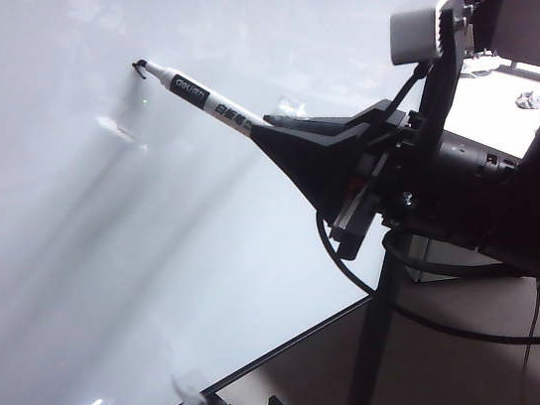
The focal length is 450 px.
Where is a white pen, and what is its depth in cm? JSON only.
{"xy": [179, 83], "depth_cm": 31.9}
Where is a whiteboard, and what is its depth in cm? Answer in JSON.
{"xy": [110, 262], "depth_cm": 38.7}
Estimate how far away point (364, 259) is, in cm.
65.3
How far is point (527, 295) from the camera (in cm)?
175.1
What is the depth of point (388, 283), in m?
0.719
